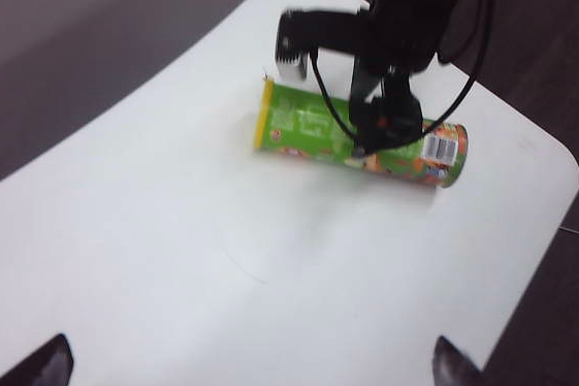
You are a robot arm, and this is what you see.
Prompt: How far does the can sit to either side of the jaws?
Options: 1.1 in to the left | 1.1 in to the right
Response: 1.1 in to the right

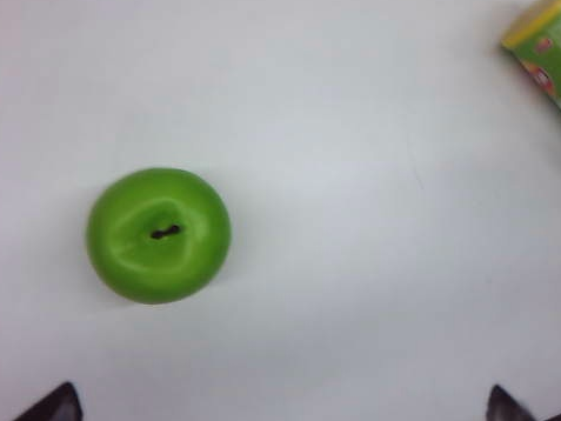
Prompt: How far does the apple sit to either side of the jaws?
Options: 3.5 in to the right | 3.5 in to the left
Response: 3.5 in to the left

